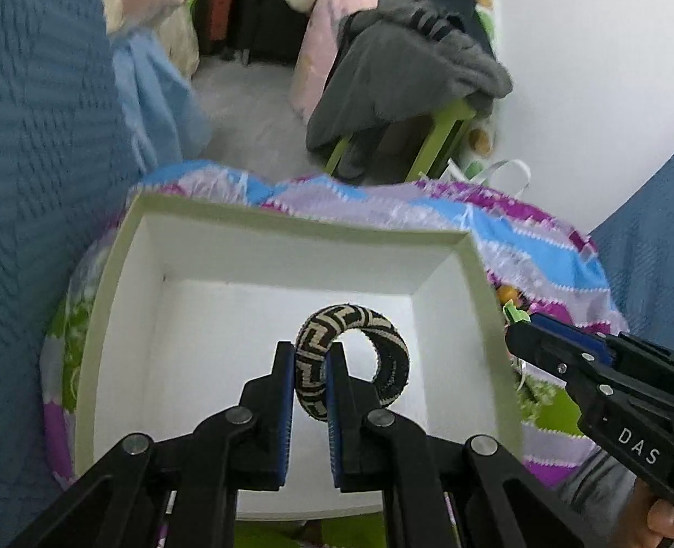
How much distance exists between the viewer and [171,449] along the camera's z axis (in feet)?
0.208

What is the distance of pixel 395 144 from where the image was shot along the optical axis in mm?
1094

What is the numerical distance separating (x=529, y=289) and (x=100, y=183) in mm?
483

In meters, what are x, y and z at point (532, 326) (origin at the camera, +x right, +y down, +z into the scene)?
(0.098, 0.026, 0.147)

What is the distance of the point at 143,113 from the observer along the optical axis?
1.062 feet

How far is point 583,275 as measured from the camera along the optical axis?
0.419m

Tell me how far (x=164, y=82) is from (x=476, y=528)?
0.475 m

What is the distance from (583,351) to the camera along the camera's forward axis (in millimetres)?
121

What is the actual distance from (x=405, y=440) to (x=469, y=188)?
52.1 centimetres

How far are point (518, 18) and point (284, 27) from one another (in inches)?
35.99

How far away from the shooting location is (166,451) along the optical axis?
6.3cm

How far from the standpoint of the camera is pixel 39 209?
0.420 ft

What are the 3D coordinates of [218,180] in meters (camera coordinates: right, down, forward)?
(-0.104, -0.083, 0.277)

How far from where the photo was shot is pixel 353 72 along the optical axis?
2.291 ft

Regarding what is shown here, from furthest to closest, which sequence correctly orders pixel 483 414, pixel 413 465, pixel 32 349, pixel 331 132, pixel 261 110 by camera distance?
1. pixel 261 110
2. pixel 331 132
3. pixel 483 414
4. pixel 32 349
5. pixel 413 465

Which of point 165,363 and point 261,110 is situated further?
point 261,110

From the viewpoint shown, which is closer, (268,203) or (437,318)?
(437,318)

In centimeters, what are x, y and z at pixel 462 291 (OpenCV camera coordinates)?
(9.9, 1.4, 25.0)

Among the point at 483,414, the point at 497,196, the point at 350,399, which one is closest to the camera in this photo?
the point at 350,399

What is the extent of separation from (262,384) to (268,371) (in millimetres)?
173

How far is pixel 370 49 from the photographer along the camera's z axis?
0.638m

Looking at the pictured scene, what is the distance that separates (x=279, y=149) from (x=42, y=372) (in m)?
0.983

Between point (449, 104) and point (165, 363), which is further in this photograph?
point (449, 104)
